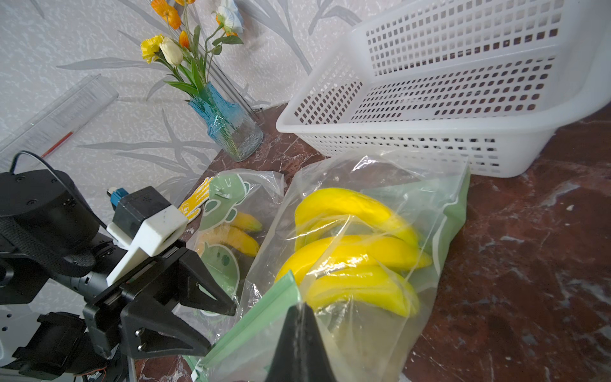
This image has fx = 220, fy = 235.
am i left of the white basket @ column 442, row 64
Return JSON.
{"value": true}

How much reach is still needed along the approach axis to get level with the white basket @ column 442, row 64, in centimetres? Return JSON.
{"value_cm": 34.2}

